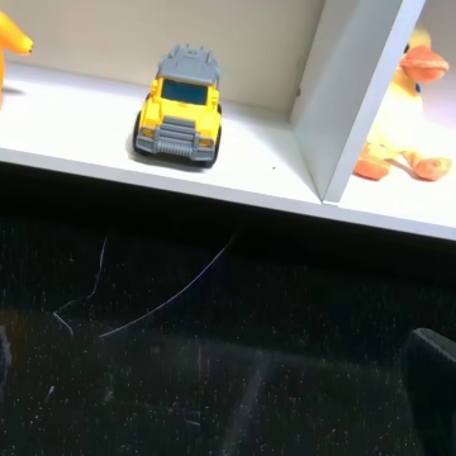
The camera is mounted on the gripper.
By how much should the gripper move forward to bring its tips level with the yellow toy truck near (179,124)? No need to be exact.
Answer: Around 0.21 m
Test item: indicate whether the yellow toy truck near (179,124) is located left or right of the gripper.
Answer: Left
